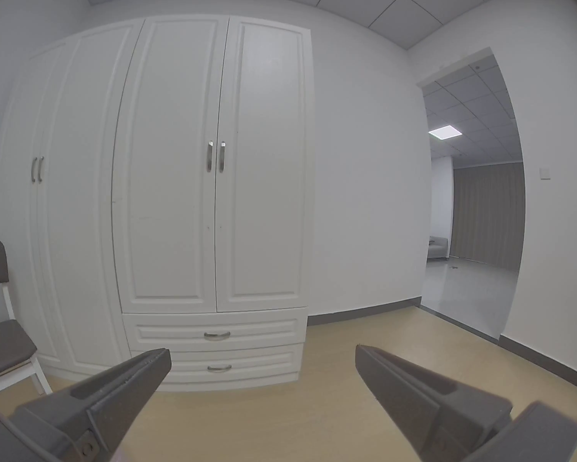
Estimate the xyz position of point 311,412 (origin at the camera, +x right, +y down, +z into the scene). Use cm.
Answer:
(13.3, 79.3, 68.1)

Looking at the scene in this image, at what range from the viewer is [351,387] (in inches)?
33.19

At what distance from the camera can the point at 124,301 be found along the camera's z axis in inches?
23.06

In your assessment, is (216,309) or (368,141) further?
(368,141)

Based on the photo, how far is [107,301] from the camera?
55.8cm

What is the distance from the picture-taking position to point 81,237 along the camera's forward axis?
1.686 feet

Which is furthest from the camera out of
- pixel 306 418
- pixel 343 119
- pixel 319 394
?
pixel 343 119

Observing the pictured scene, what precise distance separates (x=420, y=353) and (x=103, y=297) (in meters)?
1.85

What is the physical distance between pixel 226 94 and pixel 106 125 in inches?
19.10

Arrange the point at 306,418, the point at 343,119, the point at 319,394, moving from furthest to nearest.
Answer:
1. the point at 343,119
2. the point at 319,394
3. the point at 306,418

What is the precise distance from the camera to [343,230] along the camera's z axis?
60.54 inches

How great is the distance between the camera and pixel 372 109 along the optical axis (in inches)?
62.47

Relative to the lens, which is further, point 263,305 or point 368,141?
point 368,141

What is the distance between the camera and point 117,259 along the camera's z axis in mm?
573

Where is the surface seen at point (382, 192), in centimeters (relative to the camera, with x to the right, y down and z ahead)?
(81.0, -33.1, 165.4)

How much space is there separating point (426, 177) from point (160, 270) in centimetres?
238.6

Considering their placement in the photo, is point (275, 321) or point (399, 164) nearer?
point (275, 321)

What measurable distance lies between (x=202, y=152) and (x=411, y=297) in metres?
2.27

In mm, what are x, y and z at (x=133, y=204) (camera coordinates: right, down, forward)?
(-552, -109, 590)

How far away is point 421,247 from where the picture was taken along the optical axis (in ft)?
6.25

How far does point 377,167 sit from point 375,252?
715mm

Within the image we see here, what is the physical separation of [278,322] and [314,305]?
74.6 cm

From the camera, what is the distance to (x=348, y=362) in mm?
1050
